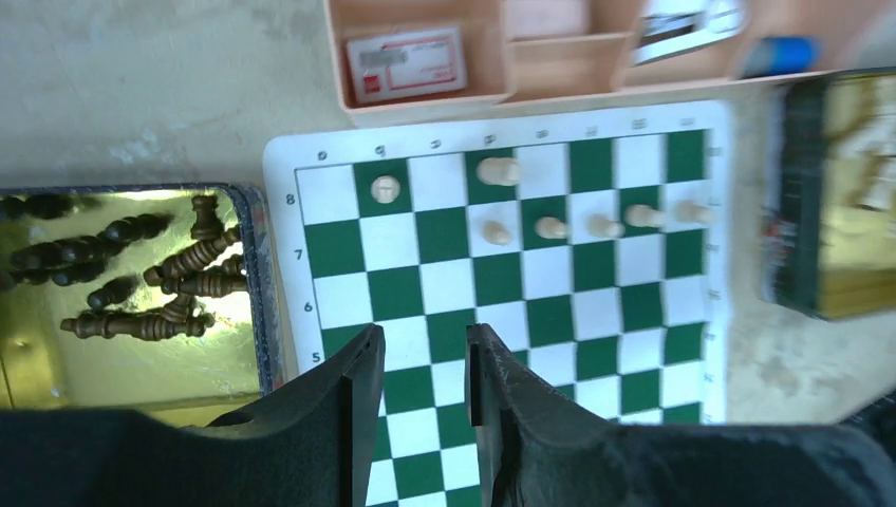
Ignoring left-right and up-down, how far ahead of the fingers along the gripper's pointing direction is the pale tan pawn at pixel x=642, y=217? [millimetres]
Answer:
About 158 mm
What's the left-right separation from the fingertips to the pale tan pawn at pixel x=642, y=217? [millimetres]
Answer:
143 mm to the right
